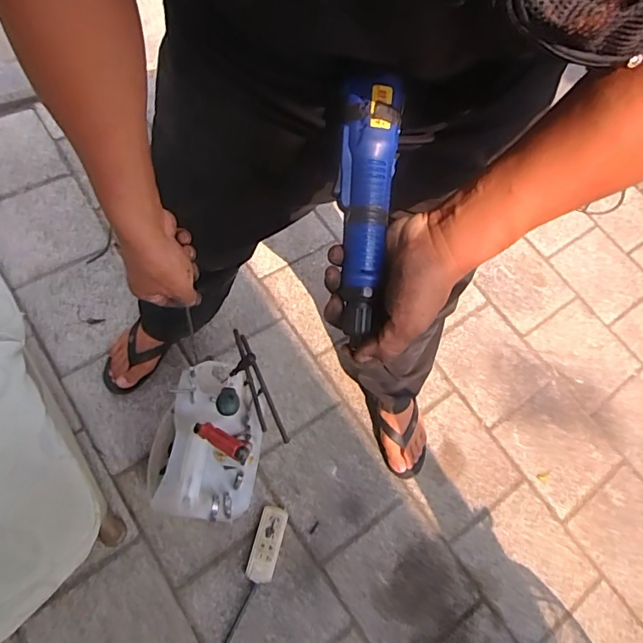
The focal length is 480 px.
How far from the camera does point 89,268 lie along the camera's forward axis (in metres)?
1.132

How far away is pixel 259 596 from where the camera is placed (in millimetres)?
924

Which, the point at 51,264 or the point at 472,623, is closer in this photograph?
the point at 472,623

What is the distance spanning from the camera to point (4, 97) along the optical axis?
123.1 centimetres

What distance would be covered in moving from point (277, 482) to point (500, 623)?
527mm

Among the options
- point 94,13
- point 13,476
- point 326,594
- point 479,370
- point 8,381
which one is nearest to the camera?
point 94,13

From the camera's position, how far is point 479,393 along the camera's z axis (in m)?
1.165

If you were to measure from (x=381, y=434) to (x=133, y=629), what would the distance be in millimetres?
596

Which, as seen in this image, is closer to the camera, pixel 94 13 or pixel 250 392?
pixel 94 13

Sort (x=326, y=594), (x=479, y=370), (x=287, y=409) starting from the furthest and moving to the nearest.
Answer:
(x=479, y=370), (x=287, y=409), (x=326, y=594)

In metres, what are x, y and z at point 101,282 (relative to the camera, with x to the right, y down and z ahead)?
(-0.523, -0.093, 1.131)

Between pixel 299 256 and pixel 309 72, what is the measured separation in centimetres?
82.9

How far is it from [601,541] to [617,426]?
0.281 m

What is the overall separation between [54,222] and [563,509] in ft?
4.500

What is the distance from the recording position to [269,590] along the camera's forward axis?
931 millimetres

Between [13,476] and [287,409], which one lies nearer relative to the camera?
[13,476]

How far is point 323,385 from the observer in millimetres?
1127

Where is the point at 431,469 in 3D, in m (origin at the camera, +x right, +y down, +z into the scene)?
(0.247, 0.331, 1.068)

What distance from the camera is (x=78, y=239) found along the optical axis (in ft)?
3.813

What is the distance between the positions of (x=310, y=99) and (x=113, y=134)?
19.2cm

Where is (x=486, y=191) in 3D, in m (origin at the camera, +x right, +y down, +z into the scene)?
(0.130, -0.102, 0.375)

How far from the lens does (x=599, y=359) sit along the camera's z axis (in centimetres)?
126.6

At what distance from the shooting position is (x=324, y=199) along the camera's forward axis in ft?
2.093
